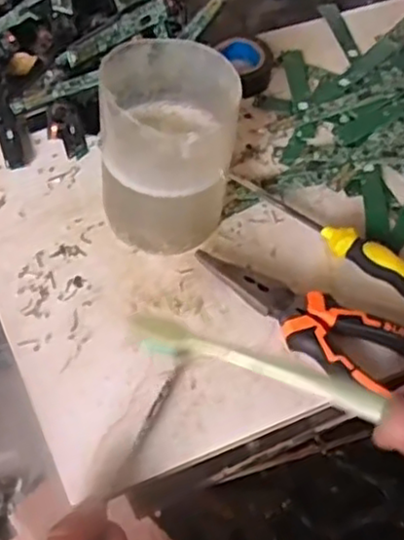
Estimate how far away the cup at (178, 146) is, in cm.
40.5
